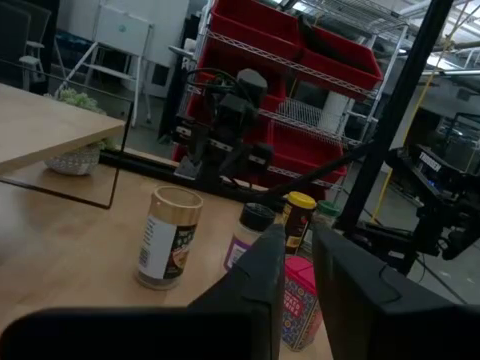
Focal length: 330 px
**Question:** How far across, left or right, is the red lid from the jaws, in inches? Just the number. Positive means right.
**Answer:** +1.0

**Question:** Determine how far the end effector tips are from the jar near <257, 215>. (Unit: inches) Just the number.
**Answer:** 11.8

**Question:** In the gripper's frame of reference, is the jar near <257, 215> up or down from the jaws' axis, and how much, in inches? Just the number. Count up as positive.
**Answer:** -4.8

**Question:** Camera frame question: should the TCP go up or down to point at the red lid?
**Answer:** down

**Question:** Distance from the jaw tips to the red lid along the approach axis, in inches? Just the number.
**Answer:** 8.9

